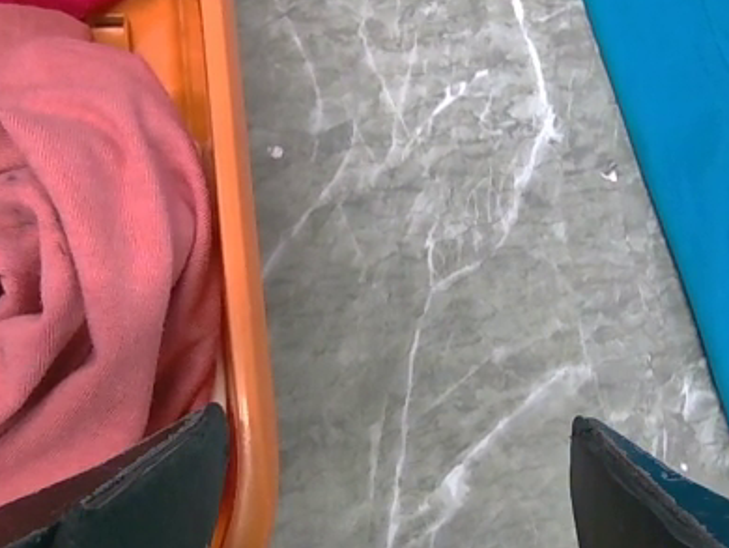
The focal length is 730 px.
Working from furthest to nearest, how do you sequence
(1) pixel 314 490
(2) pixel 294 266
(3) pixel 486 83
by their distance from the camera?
(3) pixel 486 83 → (2) pixel 294 266 → (1) pixel 314 490

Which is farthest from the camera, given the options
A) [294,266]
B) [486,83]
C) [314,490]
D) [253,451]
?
[486,83]

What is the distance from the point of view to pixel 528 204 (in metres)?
0.38

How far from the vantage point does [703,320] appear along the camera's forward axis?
1.213 ft

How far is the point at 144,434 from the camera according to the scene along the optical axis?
174 mm

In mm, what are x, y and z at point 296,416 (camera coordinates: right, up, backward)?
(-30, -64, -330)

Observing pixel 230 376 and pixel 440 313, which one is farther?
pixel 440 313

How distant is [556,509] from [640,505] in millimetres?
259

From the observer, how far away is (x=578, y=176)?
388mm

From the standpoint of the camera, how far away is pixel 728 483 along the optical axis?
0.35m

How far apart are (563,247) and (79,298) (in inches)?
10.76

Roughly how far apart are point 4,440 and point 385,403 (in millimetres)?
201

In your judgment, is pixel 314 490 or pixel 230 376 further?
pixel 314 490

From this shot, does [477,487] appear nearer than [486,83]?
Yes

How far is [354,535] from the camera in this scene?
0.32 metres

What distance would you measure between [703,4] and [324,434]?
331 mm

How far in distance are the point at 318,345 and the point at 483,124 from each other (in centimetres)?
14.7

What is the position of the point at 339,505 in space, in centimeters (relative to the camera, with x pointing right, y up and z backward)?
(-1.1, -10.4, -32.1)

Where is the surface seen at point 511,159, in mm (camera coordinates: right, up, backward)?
(77, 59, -385)

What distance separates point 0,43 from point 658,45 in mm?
332

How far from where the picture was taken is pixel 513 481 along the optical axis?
0.34 m

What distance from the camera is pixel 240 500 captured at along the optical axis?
0.16m

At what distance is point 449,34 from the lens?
1.313ft
